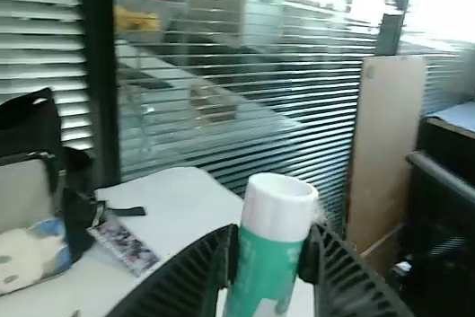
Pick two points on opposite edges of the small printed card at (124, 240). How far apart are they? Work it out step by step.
Actual size ≈ 4.2 cm
Edge pixels: (113, 254), (132, 233)
Size in the image = √((132 − 113)² + (254 − 233)²) = 28 px
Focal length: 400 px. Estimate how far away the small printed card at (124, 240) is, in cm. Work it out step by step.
Depth = focal length × actual size ÷ size in the image = 400 × 4.2 ÷ 28 = 60.0 cm
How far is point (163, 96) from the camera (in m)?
0.82
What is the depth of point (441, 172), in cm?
63.1
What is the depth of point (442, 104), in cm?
177.3
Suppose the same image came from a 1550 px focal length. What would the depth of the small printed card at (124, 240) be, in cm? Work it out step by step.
Depth = focal length × actual size ÷ size in the image = 1550 × 4.2 ÷ 28 = 232.5 cm
